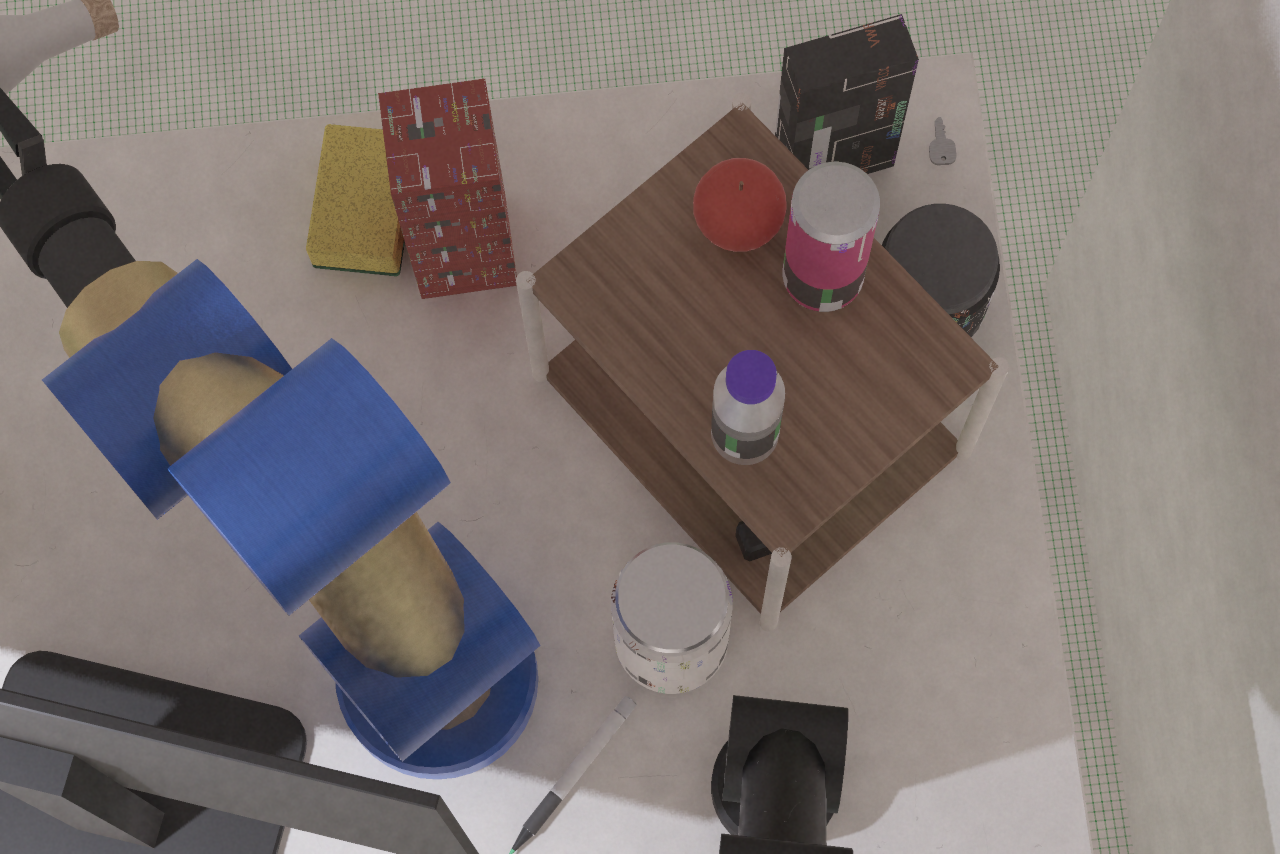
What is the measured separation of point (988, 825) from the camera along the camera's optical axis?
1703mm

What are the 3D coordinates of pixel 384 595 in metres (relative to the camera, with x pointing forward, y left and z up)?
(1.435, 0.149, -0.099)

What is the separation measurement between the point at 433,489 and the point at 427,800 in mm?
187

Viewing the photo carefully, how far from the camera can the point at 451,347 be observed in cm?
180.4

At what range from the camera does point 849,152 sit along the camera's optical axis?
178.3 cm

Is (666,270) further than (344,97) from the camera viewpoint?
No

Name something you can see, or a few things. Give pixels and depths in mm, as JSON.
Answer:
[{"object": "can", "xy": [830, 235], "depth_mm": 1464}, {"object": "sponge", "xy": [354, 205], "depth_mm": 1797}]

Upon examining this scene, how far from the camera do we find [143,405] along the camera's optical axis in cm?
140.6

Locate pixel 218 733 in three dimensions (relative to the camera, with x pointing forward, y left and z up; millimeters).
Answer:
(1717, 295, -214)

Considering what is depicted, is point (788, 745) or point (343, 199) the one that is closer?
point (788, 745)

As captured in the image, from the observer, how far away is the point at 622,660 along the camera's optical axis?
1706mm

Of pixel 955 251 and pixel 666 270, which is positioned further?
pixel 955 251

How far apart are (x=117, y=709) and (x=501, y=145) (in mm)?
503

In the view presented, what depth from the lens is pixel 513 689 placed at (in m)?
1.70

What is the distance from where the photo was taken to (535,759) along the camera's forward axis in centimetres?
171.9

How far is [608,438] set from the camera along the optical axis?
69.67 inches

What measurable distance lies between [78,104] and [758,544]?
1.12m

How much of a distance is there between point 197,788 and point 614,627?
0.31m
